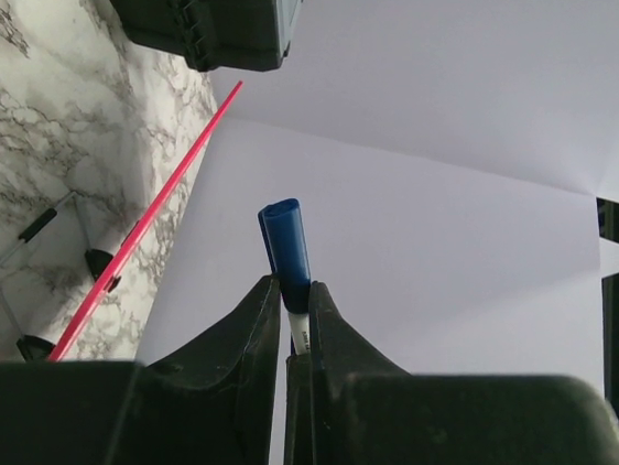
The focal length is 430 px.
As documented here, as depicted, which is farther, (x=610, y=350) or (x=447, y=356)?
(x=610, y=350)

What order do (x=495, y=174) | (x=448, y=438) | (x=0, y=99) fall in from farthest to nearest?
(x=495, y=174), (x=0, y=99), (x=448, y=438)

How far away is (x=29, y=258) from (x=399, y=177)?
76.7 cm

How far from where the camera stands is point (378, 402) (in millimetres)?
32

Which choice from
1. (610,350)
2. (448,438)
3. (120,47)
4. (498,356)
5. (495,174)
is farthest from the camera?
(610,350)

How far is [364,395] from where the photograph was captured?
0.033 meters

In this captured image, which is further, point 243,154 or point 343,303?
point 243,154

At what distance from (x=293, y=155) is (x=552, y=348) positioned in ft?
2.315

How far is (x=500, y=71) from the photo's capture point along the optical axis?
731 mm

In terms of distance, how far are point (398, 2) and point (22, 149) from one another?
54.4cm

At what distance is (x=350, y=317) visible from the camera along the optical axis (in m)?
0.909

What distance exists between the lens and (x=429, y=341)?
35.28 inches

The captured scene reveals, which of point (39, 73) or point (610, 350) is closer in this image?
point (39, 73)

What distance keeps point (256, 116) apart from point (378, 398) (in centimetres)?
104.9

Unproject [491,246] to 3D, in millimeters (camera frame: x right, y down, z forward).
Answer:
(407, 31, 961)

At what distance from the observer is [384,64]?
773mm

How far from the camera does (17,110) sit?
40.9 cm

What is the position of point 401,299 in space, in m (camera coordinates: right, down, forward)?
(0.197, 0.143, 0.923)

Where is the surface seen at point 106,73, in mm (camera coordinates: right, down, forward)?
(-256, -201, 542)

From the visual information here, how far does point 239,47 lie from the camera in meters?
0.543

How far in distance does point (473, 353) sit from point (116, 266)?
0.792 metres

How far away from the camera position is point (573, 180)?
96.9cm

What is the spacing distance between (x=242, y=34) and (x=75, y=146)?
24.0cm
